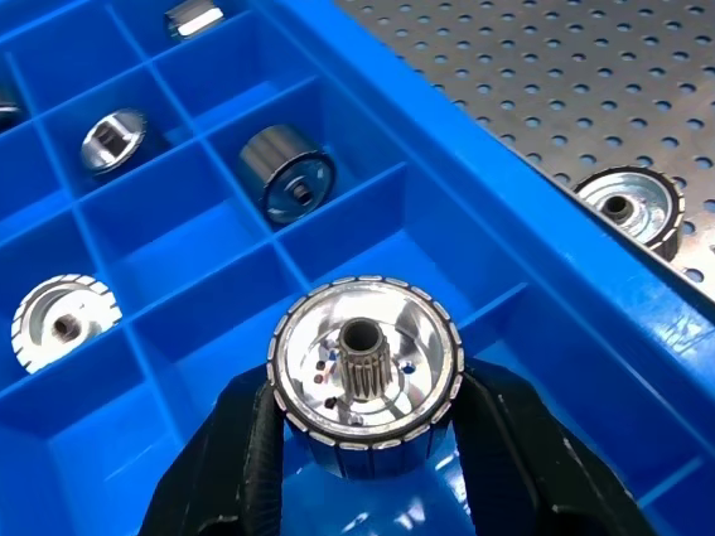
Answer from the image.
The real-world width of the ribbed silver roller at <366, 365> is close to 3.8 cm.
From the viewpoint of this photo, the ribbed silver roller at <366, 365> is 9.1 cm away.
